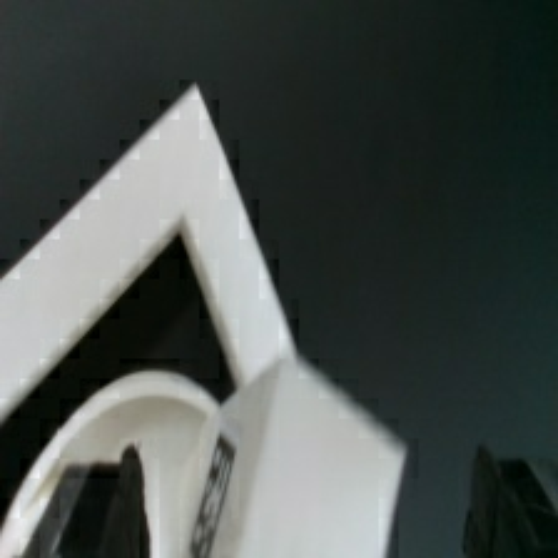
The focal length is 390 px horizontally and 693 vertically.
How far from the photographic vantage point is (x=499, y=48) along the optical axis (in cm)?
23.5

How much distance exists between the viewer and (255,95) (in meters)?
0.19

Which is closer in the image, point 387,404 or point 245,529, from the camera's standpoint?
point 245,529

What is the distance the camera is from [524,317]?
0.23m

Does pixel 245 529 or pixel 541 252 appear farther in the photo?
pixel 541 252

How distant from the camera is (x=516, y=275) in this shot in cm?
23.3

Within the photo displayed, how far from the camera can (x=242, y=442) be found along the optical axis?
96 millimetres

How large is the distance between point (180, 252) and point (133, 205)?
0.114 ft

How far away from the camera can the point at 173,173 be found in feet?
0.48

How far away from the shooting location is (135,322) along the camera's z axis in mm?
168

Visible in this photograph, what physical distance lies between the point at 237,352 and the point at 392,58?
0.417ft

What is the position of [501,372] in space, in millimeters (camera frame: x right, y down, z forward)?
(126, 32, 227)

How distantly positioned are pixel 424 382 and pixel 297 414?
145 millimetres

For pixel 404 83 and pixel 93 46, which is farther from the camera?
pixel 404 83

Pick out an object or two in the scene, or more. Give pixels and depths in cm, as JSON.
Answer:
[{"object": "white rail", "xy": [212, 225], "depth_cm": 15.1}, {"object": "seat", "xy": [138, 399], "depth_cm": 14.2}]

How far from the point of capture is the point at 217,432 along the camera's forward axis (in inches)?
4.72

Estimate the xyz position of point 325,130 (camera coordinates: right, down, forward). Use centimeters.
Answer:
(2.1, -4.1, 19.9)

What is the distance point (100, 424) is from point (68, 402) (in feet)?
0.08
